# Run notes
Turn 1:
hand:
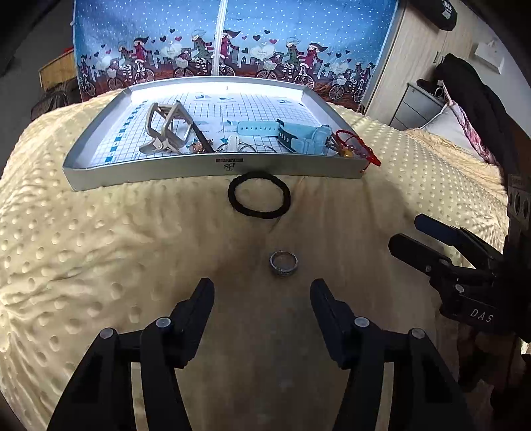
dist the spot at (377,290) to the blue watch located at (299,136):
18 cm
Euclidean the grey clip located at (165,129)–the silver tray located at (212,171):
6 cm
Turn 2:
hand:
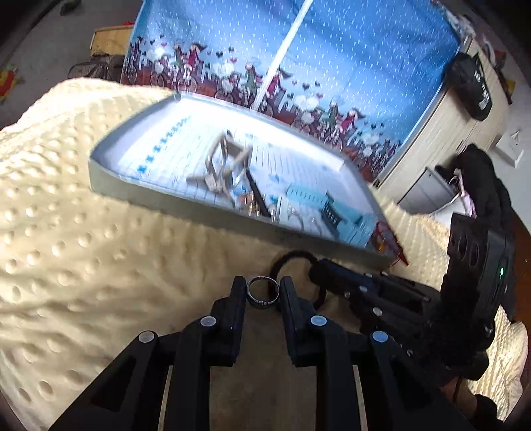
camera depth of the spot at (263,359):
11 cm
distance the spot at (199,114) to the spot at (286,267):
29 cm
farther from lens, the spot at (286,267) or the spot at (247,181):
The spot at (247,181)
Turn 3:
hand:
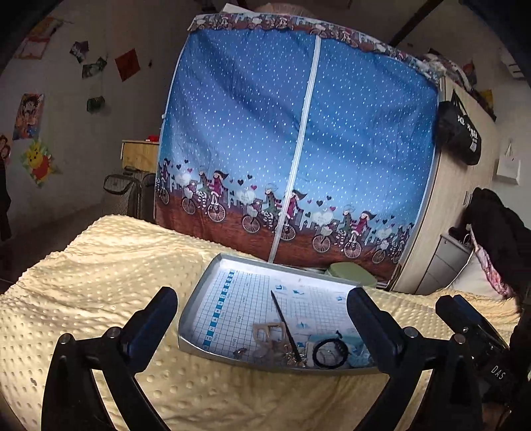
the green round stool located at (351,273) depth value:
95 cm
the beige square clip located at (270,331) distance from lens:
31 cm
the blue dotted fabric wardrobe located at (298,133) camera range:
86 cm
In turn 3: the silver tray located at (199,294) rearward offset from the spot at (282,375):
10 cm
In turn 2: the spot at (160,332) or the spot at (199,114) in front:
The spot at (160,332)
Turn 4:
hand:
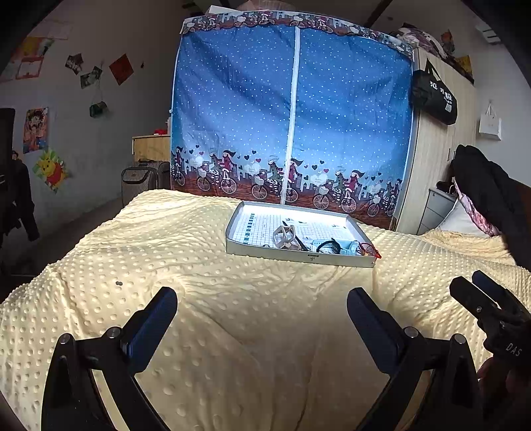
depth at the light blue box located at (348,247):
47 cm
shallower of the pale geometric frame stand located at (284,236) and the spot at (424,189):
The pale geometric frame stand located at (284,236)
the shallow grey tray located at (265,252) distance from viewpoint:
42 cm
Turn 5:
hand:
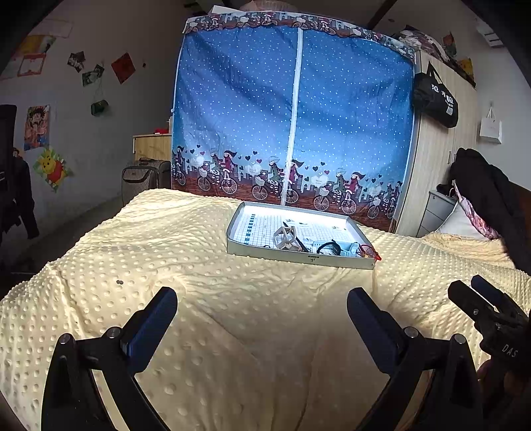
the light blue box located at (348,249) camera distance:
46 cm
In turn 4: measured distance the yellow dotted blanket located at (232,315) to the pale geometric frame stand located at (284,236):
22 cm
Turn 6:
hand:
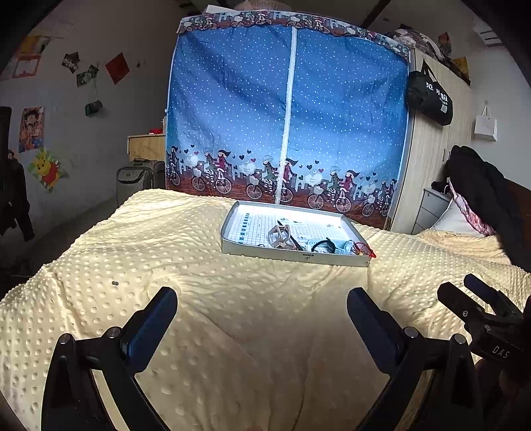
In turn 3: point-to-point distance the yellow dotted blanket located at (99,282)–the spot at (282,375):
36 cm
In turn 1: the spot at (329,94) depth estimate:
81 cm
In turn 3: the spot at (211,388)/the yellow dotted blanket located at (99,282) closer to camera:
The spot at (211,388)
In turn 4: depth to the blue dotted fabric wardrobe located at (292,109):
98 cm
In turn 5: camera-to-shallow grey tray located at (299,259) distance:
42 cm
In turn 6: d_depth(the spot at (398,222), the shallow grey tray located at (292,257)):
84 cm
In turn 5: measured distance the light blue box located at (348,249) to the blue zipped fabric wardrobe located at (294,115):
86 cm
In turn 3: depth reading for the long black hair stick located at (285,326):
33 cm
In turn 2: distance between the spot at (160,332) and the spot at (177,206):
9 cm
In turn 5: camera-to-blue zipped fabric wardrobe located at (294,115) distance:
99 cm
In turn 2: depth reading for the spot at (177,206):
15 cm
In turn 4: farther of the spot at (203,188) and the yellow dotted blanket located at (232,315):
The spot at (203,188)
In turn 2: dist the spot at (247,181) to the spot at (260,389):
20 cm
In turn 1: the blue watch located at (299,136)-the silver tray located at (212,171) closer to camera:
The silver tray
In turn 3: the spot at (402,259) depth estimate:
107 cm
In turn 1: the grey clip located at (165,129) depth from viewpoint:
15 cm
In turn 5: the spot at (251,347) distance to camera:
21 cm
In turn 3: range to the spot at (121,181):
103 cm
